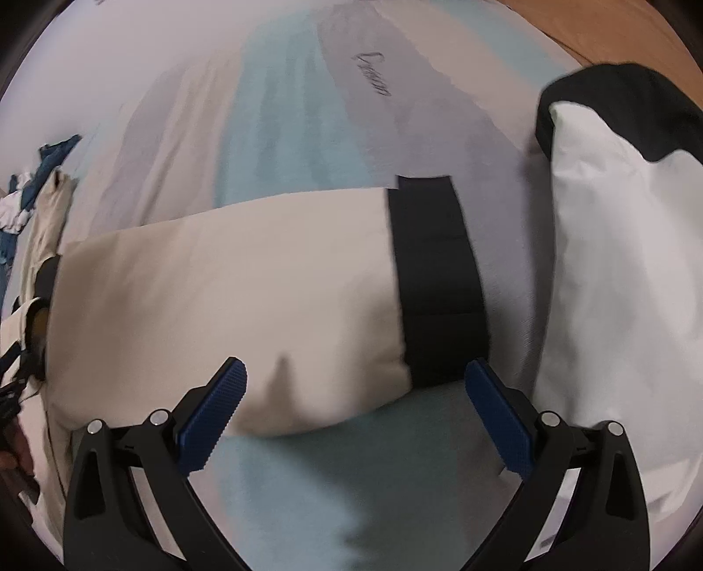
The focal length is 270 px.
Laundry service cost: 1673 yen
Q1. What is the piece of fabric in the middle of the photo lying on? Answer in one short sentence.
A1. It is lying on a striped sheet.

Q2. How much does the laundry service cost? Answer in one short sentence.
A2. The laundry service costs 1673 yen.

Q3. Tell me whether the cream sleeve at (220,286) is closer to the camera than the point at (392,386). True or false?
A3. false

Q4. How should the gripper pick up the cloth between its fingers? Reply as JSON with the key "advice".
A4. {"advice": "Pinch a fold of the cloth gently and lift slowly, without catching the sheet underneath."}

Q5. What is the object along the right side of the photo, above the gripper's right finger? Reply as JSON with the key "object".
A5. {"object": "white fabric with a black part at the top"}

